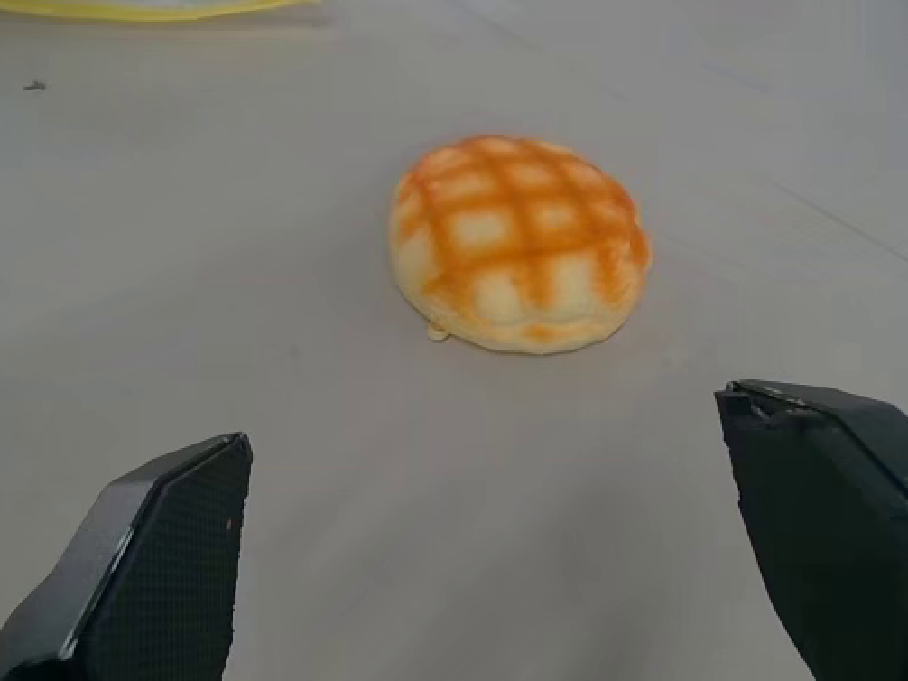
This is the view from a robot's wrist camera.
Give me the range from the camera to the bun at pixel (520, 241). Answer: 211 millimeters
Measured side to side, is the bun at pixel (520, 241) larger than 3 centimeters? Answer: Yes
